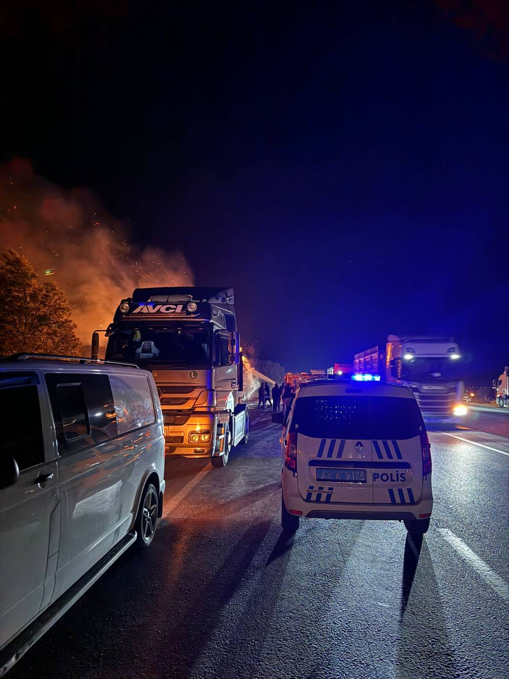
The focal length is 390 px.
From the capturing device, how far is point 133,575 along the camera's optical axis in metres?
3.75

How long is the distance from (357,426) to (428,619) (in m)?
1.89

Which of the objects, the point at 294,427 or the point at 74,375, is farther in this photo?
the point at 294,427

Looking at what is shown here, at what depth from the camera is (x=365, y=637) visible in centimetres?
285

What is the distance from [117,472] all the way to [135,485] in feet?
1.94

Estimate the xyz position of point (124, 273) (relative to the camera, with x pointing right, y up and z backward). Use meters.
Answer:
(-19.51, 9.84, -58.53)

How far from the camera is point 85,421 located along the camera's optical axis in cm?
328

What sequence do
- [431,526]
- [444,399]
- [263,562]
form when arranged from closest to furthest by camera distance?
[263,562] → [431,526] → [444,399]

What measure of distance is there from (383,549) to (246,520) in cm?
180

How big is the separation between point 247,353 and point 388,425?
2821 inches

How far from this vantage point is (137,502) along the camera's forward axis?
13.8ft

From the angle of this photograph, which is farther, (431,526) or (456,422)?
(456,422)

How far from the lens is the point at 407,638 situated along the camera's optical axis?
284cm

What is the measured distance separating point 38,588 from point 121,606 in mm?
1079

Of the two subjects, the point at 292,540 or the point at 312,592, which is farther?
the point at 292,540

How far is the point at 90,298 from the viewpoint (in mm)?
51469

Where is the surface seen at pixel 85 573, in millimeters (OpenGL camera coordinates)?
(-1324, -1831, -3045)

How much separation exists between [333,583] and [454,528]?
2.38 meters

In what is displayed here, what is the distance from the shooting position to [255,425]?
59.4 feet

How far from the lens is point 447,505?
604 cm

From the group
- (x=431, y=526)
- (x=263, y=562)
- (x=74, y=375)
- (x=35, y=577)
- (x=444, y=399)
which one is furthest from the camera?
(x=444, y=399)

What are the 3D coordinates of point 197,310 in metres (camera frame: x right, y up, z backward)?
(-1.24, 0.62, -8.42)

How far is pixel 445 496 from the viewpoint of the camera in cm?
652
